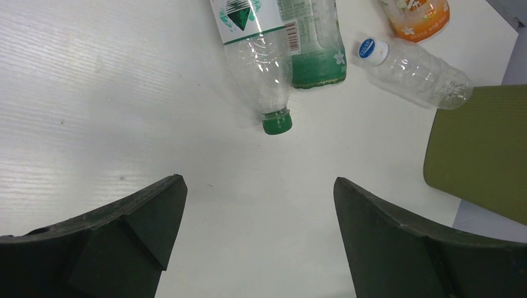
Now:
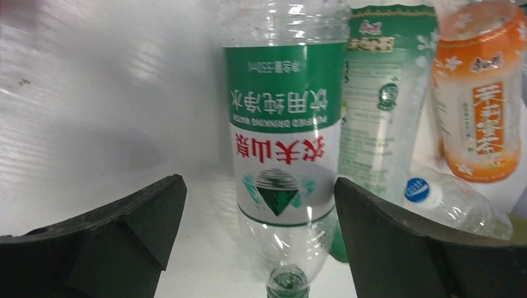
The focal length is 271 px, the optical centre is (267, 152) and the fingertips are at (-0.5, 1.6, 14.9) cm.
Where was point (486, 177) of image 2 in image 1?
[425, 32]
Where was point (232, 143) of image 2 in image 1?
out of view
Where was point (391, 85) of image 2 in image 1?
out of view
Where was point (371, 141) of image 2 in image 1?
out of view
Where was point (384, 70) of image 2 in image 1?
out of view
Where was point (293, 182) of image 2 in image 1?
[245, 2]
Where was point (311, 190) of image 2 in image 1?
[258, 7]
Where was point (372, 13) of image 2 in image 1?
out of view
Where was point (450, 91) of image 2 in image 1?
out of view
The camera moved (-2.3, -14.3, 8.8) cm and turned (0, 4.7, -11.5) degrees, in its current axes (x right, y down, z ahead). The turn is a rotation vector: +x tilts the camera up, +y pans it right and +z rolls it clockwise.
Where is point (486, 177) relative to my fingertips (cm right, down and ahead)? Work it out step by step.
Match in image 1: (425, 32)
Lens distortion: small
Without the rotation = (425, 32) rotated by (0, -4.7, 11.5) degrees = (416, 68)
Parallax in y = 68 − 177 = -109 px
Pixels from centre = 68 − 152 = -84 px
Depth = (focal length × move down − pixels from centre × move ahead) ÷ parallax = (271 × (-14.3) − (-84) × 8.8) ÷ (-109) = (-3875.3 − (-739.2)) ÷ (-109) = -3136.1 ÷ (-109) = 28.8 cm
Right of the camera ≈ 23.7 cm
Down from the camera ≈ 2.8 cm
From the fingertips = (right, down, depth) − fingertips = (23.7, 2.8, 28.8) − (-0.5, 1.6, 14.9) = (24.2, 1.2, 13.9) cm
Between the fingers? no
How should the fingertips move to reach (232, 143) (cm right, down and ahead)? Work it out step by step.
Match in image 1: out of view, so can't triangulate
Depth ≈ 14.7 cm
Right of the camera = (x − centre x) × depth ÷ focal length = (232 − 267) × 14.7 ÷ 271 = -1.9 cm
Down from the camera = (y − centre y) × depth ÷ focal length = (143 − 152) × 14.7 ÷ 271 = -0.5 cm
From the fingertips = (right, down, depth) − fingertips = (-1.9, -0.5, 14.7) − (-0.5, 1.6, 14.9) = (-1.4, -2.1, -0.2) cm
Between the fingers? maybe
